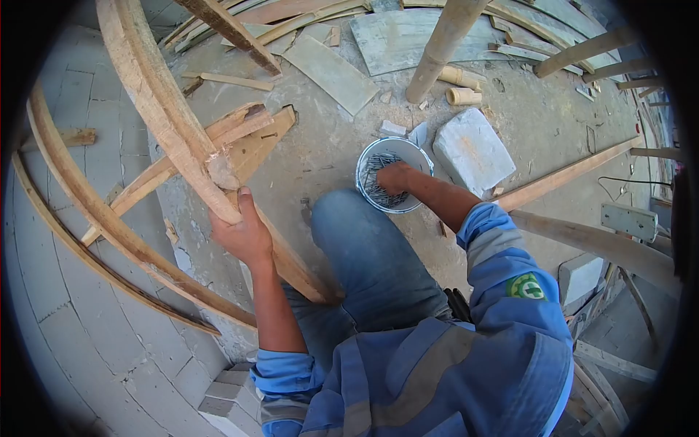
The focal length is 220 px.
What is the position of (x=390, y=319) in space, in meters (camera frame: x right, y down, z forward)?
(0.083, 0.199, 0.425)

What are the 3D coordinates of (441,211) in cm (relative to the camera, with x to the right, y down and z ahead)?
(17.3, -2.2, 39.9)

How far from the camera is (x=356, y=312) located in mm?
470

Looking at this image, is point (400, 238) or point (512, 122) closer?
point (400, 238)

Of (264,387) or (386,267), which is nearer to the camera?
(264,387)

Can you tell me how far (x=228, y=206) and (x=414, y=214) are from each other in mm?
574

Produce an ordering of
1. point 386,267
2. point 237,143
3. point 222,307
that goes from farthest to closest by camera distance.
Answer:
1. point 222,307
2. point 386,267
3. point 237,143

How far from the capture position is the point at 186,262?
790mm

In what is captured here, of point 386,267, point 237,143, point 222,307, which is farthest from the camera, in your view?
point 222,307

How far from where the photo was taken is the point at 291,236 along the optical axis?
0.748m

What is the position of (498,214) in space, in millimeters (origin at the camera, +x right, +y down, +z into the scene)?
(222, -12, 282)

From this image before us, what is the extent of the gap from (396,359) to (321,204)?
364 millimetres

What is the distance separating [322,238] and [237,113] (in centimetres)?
33.8

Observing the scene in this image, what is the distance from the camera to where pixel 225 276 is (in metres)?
0.808

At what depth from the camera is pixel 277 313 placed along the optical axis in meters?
0.322

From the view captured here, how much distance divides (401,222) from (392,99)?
407mm

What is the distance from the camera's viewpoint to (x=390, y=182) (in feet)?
1.701

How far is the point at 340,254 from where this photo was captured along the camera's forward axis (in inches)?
19.03

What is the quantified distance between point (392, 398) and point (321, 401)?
0.099 m

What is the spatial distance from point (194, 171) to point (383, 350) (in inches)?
15.94

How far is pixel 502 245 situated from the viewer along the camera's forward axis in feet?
0.808

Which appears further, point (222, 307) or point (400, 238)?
point (222, 307)

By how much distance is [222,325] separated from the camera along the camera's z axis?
86.4 cm
